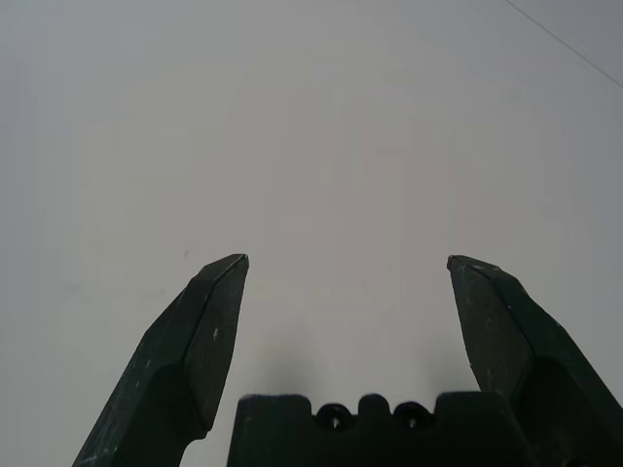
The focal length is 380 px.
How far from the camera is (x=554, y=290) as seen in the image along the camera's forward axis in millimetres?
222

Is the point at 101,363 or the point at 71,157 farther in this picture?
the point at 71,157

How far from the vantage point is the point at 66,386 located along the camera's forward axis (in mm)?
154

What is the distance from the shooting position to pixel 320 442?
0.057 meters

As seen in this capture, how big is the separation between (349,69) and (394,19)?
0.351ft

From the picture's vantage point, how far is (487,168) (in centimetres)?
27.0

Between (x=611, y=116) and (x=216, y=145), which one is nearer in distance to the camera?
(x=216, y=145)

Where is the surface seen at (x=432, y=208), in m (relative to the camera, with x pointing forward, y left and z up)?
(0.240, -0.079, 0.016)

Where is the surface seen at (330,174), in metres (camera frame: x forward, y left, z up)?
(0.239, -0.015, 0.037)

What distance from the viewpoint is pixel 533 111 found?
12.60 inches

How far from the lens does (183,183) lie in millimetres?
219

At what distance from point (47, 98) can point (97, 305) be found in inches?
5.94

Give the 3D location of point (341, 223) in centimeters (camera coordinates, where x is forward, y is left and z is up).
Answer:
(22.1, -2.0, 0.7)

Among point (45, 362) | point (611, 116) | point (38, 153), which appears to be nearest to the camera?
point (45, 362)

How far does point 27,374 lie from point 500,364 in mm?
174

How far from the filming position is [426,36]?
357 millimetres

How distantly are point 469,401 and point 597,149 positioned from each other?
33.5 cm

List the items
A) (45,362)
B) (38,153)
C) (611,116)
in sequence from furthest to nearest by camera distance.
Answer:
(611,116), (38,153), (45,362)

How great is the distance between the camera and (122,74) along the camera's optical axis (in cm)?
26.1

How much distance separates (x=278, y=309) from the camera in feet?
0.617

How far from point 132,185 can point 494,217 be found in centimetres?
22.2

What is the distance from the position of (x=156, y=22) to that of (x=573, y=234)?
343 mm

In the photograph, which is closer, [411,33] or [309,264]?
[309,264]
